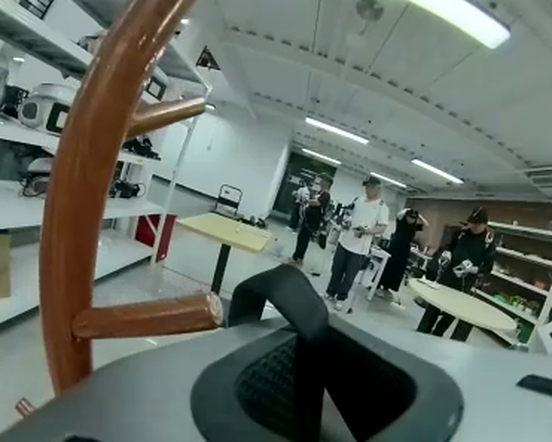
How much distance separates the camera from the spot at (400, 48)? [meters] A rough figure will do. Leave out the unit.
1.64

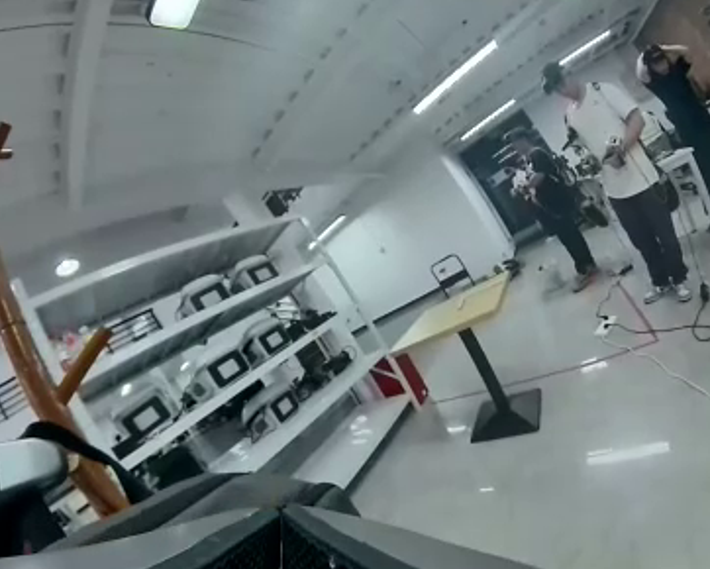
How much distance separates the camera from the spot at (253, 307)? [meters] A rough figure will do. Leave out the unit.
2.08

